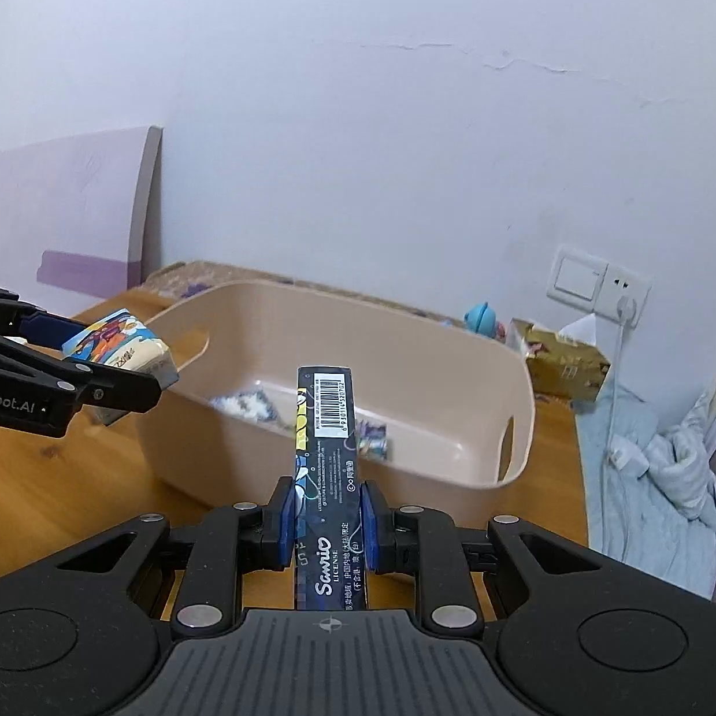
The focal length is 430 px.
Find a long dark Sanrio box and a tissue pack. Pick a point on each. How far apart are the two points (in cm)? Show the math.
Long dark Sanrio box: at (328, 523), depth ≈ 12.4 cm
Tissue pack: at (569, 368), depth ≈ 51.0 cm
Gap in the image plane ≈ 32.5 cm
Depth gap = 51.0 − 12.4 = 38.6 cm
Distance = √(gap in the image plane² + depth gap²) = √(32.5² + 38.6²) = 50.5 cm
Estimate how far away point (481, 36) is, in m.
0.469
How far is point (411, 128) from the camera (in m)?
0.593
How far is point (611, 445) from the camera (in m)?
0.502
